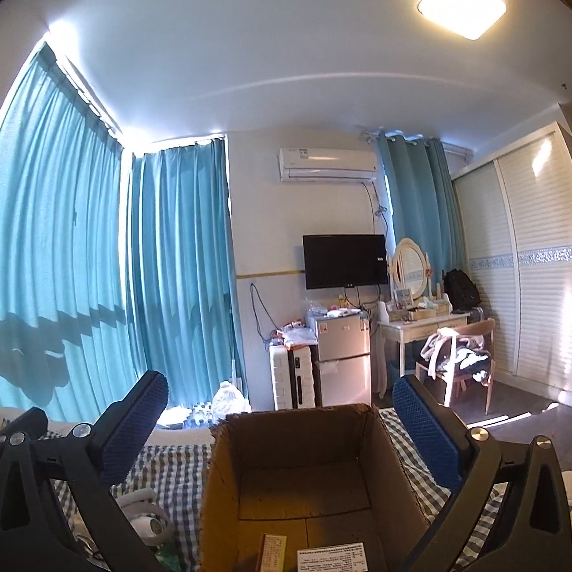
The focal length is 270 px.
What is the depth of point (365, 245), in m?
2.212
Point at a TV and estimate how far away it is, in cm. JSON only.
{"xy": [337, 261], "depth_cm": 217.9}
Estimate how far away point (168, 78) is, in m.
1.264
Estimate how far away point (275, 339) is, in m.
2.107
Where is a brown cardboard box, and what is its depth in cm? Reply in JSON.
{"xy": [320, 477], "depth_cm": 38.3}
